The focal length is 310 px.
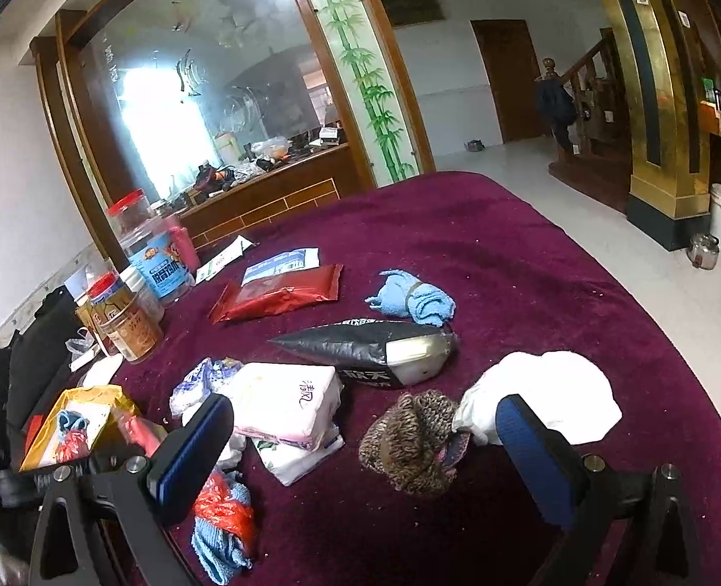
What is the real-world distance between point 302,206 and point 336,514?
1168mm

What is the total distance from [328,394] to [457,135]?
4460 mm

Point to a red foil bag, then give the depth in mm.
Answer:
(280, 293), 356 mm

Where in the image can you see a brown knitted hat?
(410, 444)

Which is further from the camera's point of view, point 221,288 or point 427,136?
point 427,136

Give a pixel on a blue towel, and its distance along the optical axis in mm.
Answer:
(417, 297), 250 mm

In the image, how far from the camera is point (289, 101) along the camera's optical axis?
1.101 m

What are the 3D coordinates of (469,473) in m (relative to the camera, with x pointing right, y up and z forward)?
(0.061, -0.101, 0.146)

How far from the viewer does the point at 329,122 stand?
1134 mm

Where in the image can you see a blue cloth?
(222, 526)

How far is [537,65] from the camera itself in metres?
3.101

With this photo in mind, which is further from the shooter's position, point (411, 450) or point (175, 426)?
point (175, 426)

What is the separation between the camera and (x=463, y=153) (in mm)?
3834

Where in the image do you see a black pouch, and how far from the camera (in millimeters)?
(361, 348), 192 millimeters

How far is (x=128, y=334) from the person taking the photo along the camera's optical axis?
36.1 cm

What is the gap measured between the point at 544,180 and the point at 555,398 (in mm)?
2943

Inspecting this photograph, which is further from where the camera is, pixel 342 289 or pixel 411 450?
pixel 342 289

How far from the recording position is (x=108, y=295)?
0.337m

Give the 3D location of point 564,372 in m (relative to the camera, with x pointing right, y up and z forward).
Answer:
(0.111, -0.042, 0.139)

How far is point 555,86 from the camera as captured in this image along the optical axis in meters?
1.905

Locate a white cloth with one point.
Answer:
(554, 394)

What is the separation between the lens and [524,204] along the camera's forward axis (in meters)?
0.396

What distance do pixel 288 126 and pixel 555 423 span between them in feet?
4.430
